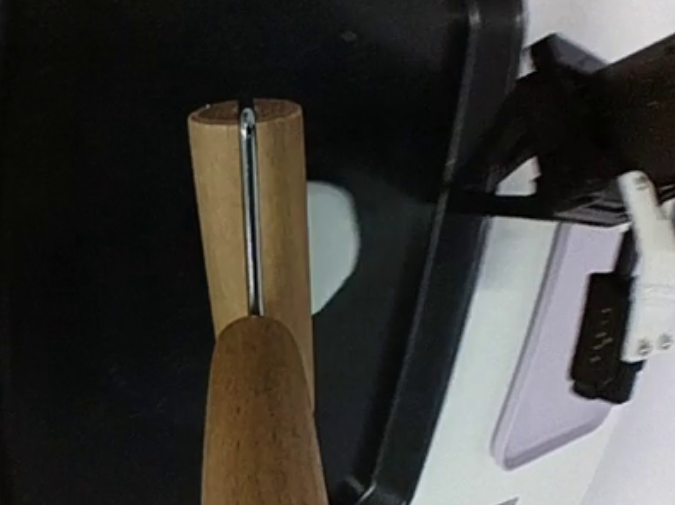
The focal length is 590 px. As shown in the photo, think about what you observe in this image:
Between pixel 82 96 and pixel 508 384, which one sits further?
pixel 508 384

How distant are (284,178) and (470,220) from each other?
0.575 ft

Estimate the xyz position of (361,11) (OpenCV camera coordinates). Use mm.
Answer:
(12, -106, 243)

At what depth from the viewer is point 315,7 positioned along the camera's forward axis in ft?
0.75

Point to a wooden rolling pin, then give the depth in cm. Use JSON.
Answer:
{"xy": [255, 365], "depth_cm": 12.4}

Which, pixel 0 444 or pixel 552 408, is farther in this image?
pixel 552 408

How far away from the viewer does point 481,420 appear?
1.341 ft

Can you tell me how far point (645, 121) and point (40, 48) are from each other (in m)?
0.22

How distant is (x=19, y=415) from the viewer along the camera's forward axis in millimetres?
194

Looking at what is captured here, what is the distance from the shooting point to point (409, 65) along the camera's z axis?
26.8 centimetres

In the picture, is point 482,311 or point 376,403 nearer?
point 376,403

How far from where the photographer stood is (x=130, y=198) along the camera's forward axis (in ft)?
0.66

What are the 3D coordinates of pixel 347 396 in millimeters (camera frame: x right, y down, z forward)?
(6, 77, 308)

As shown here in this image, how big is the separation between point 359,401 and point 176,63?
0.20 meters

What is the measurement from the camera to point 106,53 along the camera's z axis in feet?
0.59

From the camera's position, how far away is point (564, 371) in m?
0.47

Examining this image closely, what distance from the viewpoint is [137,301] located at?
21.5cm

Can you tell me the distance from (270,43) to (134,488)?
199 millimetres
